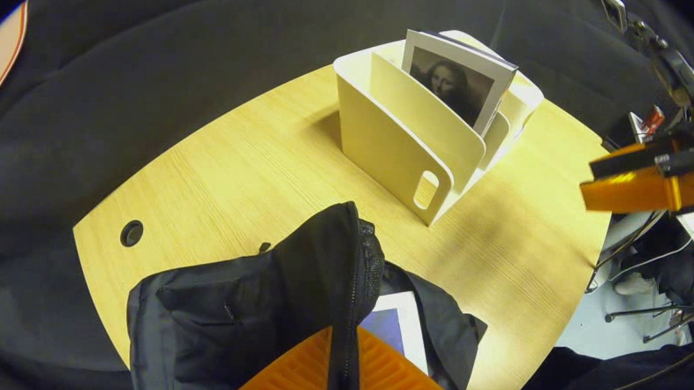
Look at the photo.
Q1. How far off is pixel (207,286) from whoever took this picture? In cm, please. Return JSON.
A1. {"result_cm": 29.9}

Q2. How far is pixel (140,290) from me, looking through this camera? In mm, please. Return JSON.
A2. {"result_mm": 271}

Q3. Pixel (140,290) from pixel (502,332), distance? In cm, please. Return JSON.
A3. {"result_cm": 50.3}

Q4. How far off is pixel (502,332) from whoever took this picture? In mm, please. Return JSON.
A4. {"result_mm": 317}

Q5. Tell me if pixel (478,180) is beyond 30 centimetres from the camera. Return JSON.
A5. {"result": true}

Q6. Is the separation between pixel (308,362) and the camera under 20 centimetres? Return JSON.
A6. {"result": true}

